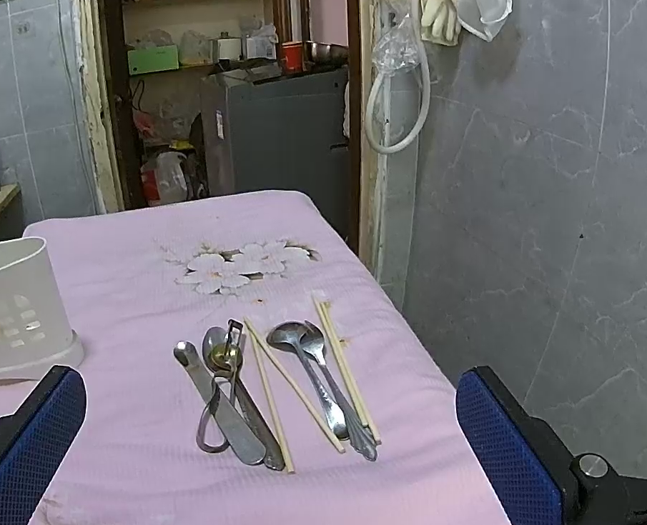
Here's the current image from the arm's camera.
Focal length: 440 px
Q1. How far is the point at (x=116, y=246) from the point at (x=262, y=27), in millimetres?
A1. They're about 1823 mm apart.

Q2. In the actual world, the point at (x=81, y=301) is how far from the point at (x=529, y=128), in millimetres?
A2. I get 813 mm.

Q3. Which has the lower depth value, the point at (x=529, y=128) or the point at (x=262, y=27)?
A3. The point at (x=529, y=128) is nearer the lens.

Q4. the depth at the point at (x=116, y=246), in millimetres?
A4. Approximately 599 mm.

